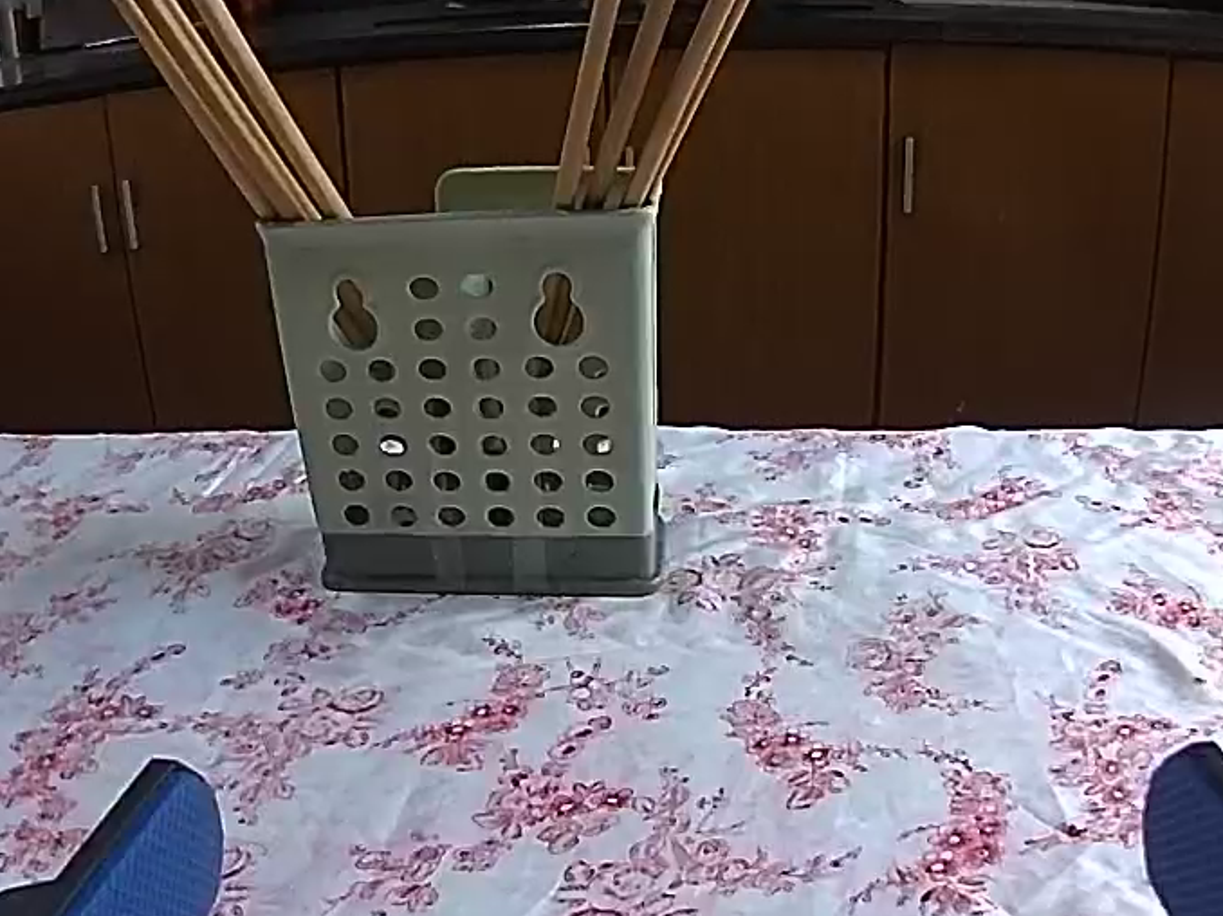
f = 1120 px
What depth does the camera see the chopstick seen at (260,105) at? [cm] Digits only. 31.7
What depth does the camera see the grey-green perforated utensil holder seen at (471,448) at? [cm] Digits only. 37.3
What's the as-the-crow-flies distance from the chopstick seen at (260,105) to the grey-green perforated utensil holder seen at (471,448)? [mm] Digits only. 134
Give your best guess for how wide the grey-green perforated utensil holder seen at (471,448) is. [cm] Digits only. 12.5
